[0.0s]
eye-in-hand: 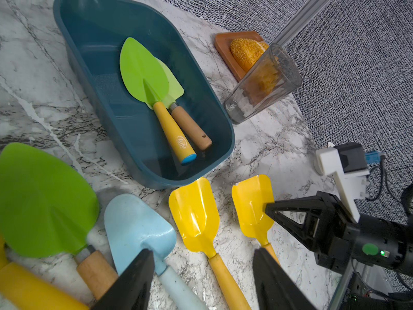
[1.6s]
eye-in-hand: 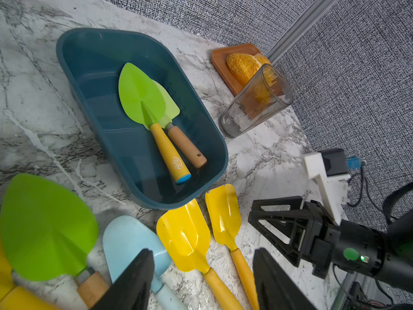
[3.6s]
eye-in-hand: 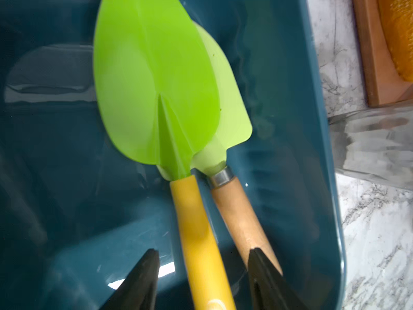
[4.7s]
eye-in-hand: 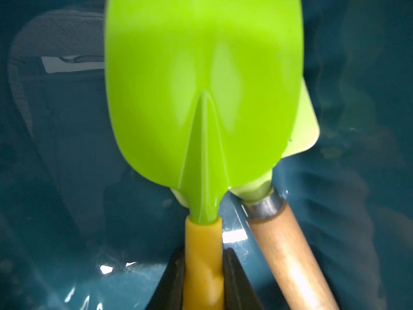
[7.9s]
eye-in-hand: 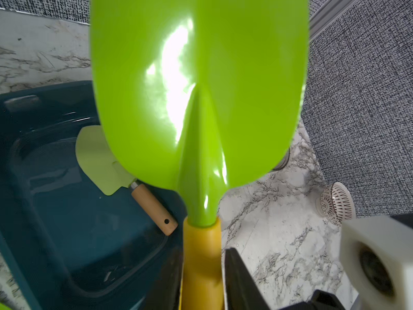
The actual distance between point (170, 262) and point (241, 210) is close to 11.6 inches.
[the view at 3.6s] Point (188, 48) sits 3.7 inches from the camera.
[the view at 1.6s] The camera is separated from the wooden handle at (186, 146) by 11.2 inches.
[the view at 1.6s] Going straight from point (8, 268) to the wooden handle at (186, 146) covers 8.9 inches.
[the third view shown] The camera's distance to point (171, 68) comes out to 3.7 inches.
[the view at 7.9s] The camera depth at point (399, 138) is 17.6 inches.
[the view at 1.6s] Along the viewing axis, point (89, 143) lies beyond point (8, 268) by 3.0 inches.
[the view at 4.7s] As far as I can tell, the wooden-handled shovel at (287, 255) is 3.2 inches from the camera.
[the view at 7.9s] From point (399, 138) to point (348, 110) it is 5.0 inches.
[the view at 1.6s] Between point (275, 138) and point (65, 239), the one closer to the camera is point (65, 239).
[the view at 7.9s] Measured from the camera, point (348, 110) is 20.3 inches away.
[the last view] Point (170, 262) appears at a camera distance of 3.0 inches.
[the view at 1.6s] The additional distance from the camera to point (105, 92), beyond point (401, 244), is 3.0 inches.
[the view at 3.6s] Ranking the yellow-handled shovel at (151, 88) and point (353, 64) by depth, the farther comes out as point (353, 64).
